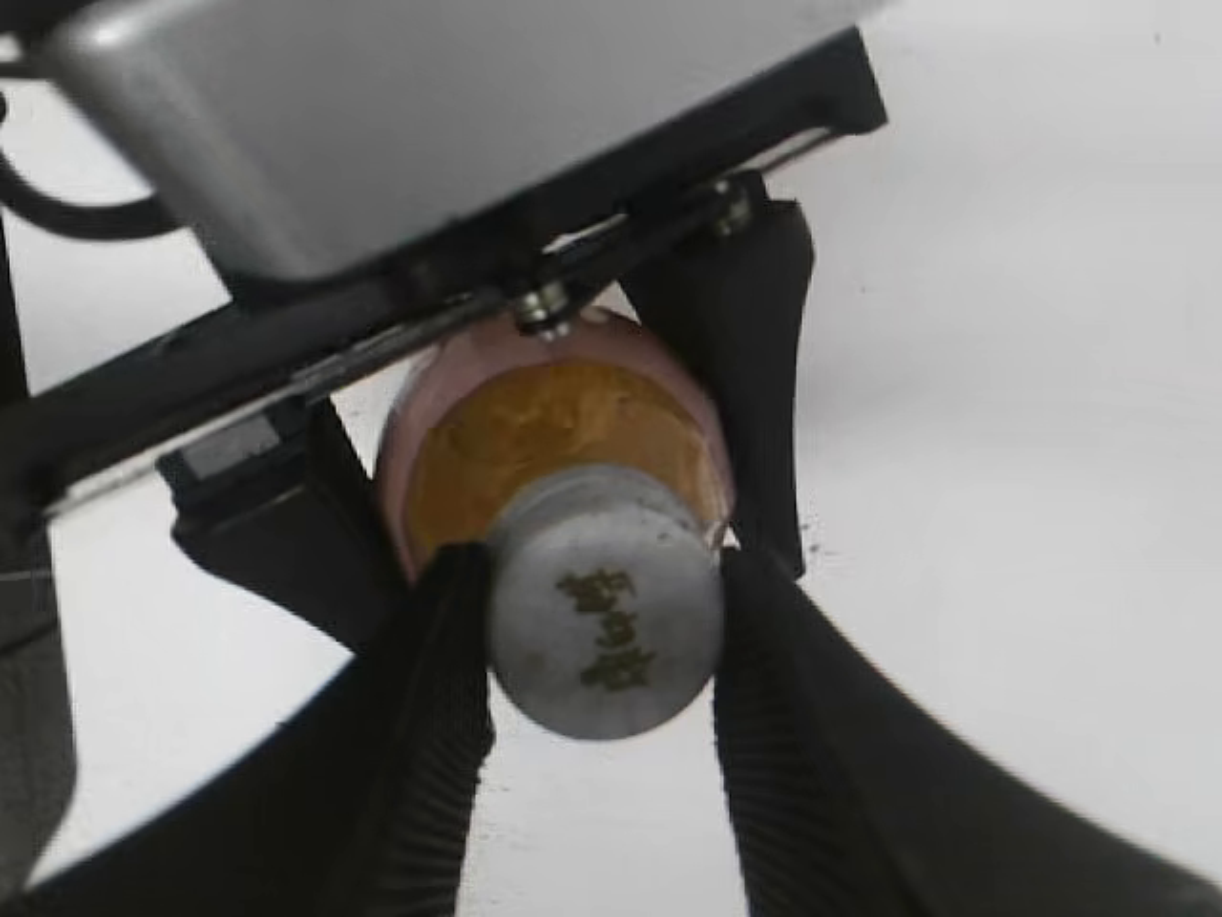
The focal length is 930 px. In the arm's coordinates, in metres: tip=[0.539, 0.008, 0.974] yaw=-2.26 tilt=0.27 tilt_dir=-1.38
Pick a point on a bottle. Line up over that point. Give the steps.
Bottle: at (569, 453)
Going straight down, the gripper lands at: (606, 619)
Offset right in the picture ≈ -0.002 m
Offset up in the picture ≈ 0.019 m
Picture right, in the arm's axes = (cos(yaw), sin(yaw)) = (cos(-2.26), sin(-2.26)) = (-0.636, -0.772)
Picture up, in the arm's axes = (-sin(yaw), cos(yaw)) = (0.772, -0.636)
Move = offset right × picture right + offset up × picture up = -0.002 × (-0.636, -0.772) + 0.019 × (0.772, -0.636) = (0.016, -0.011) m
Goal = tip + move = (0.539, 0.008) + (0.016, -0.011) = (0.555, -0.003) m
Distance to move = √(0.016² + (-0.011)²) = 0.019 m
Lined up to begin with (within 0.02 m)? 0.019 < 0.02, so yes
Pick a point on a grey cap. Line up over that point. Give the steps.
Grey cap: at (604, 629)
Going straight down, the gripper lands at: (606, 619)
Offset right in the picture ≈ -0.004 m
Offset up in the picture ≈ 0.007 m
Picture right, in the arm's axes = (cos(yaw), sin(yaw)) = (cos(-2.26), sin(-2.26)) = (-0.636, -0.772)
Picture up, in the arm's axes = (-sin(yaw), cos(yaw)) = (0.772, -0.636)
Move = offset right × picture right + offset up × picture up = -0.004 × (-0.636, -0.772) + 0.007 × (0.772, -0.636) = (0.008, -0.001) m
Goal = tip + move = (0.539, 0.008) + (0.008, -0.001) = (0.547, 0.007) m
Distance to move = √(0.008² + (-0.001)²) = 0.008 m
Lined up to begin with (within 0.02 m)? 0.008 < 0.02, so yes
